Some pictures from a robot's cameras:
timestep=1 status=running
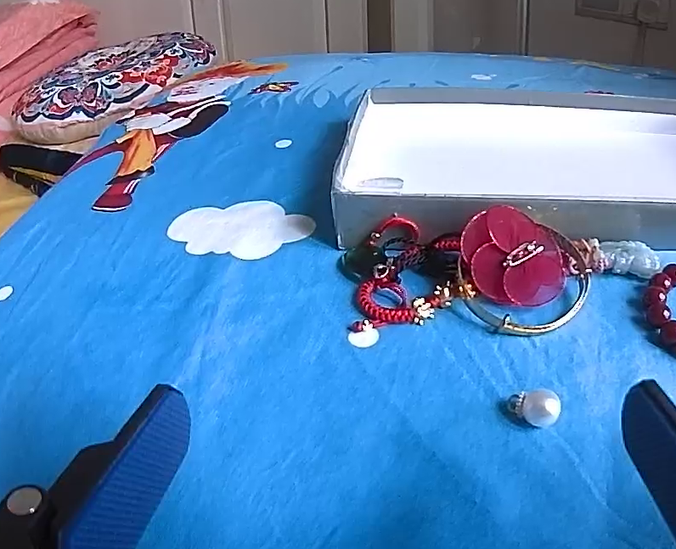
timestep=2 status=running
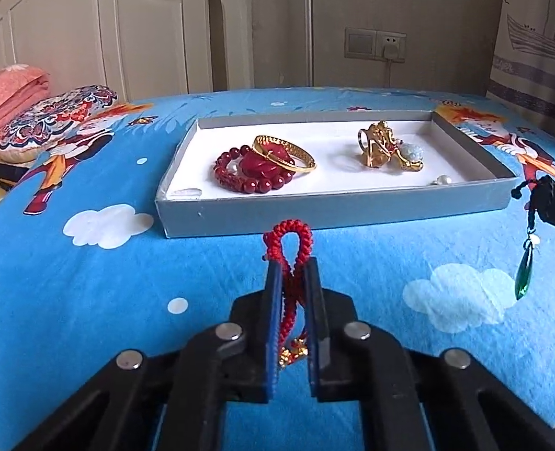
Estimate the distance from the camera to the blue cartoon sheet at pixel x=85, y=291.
about 18.8 centimetres
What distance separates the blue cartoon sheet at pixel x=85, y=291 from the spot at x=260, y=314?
about 16.0 centimetres
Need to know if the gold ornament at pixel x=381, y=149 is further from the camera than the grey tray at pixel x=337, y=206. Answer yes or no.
yes
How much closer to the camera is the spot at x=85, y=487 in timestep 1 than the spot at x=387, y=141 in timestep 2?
20.4 centimetres
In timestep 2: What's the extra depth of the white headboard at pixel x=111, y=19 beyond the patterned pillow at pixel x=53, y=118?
about 19.3 centimetres
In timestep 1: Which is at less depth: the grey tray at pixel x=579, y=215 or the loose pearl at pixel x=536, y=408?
the loose pearl
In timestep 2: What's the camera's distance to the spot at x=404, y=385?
about 6.0 centimetres
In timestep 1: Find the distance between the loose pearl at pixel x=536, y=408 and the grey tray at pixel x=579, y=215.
about 11.3 centimetres
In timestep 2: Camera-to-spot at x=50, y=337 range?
about 15.6 centimetres
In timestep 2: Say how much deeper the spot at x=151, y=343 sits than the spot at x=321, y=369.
about 8.8 centimetres
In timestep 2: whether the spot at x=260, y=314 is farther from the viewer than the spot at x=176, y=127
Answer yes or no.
no
